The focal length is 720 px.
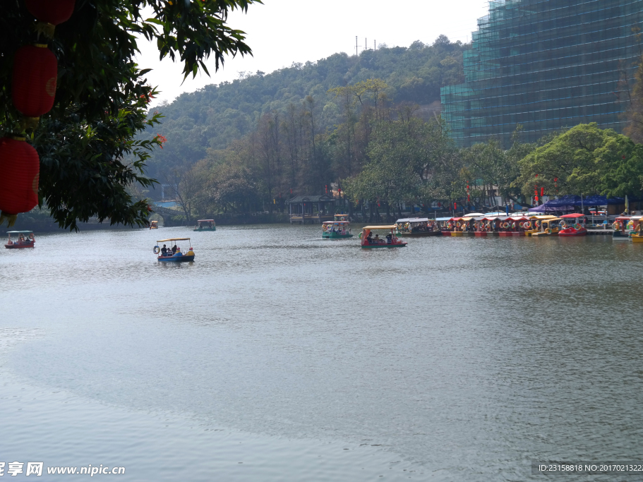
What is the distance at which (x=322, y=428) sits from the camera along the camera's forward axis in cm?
1616

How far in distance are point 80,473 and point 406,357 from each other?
11.2 m

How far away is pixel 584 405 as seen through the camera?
16.8m

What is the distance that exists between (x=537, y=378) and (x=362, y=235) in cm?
5049

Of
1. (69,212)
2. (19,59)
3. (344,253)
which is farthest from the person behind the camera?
(344,253)

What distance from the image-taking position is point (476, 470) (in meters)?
13.5

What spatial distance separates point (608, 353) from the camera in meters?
21.9

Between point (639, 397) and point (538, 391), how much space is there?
7.79 feet

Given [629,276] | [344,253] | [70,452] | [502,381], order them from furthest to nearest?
[344,253]
[629,276]
[502,381]
[70,452]

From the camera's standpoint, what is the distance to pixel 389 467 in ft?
45.6

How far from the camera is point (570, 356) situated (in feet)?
71.5

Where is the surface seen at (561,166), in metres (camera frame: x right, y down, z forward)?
(26.68, -8.32, 79.05)

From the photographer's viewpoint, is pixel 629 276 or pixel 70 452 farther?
pixel 629 276

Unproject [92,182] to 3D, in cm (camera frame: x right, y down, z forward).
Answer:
(-341, -87, 1073)

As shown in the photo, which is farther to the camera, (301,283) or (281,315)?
(301,283)

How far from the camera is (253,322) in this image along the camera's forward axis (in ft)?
99.0

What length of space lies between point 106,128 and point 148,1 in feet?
15.8

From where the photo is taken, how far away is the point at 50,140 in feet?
37.7

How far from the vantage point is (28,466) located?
47.4 ft

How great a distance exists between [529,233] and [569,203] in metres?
7.08

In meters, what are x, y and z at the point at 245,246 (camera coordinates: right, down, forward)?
(-8.33, 0.63, 79.27)

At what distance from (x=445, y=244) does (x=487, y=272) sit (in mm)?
24922
